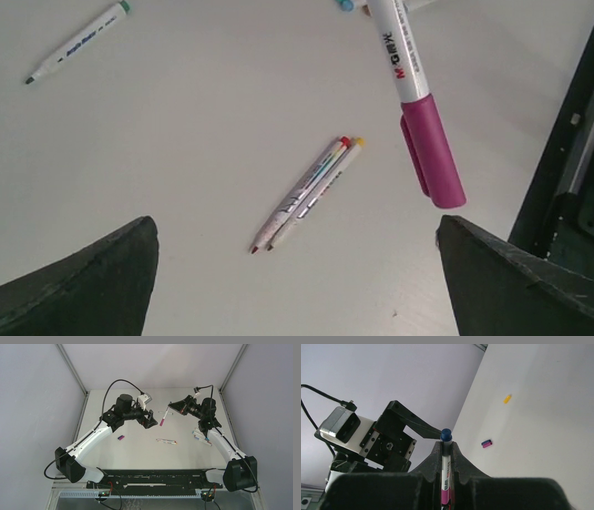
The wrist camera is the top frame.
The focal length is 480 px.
Camera distance of the point at (396,282) (centimeters)?
42.0 cm
Camera distance of the point at (211,94) (centimeters)?
43.3 cm
Camera distance of the point at (418,219) (centimeters)?
43.9 cm
Camera distance of the point at (532,86) (centimeters)?
50.5 cm
Camera distance of the point at (115,296) (centimeters)?
11.5 cm
Camera distance of the point at (127,136) (centimeters)?
40.9 cm
What is the true 3D distance from the point at (532,86) to the point at (396,282) (centimeters)?
26.3 cm
Measure how far the point at (27,61) and the point at (418,219) are from each other. Measure in centimeters.
37.2 cm
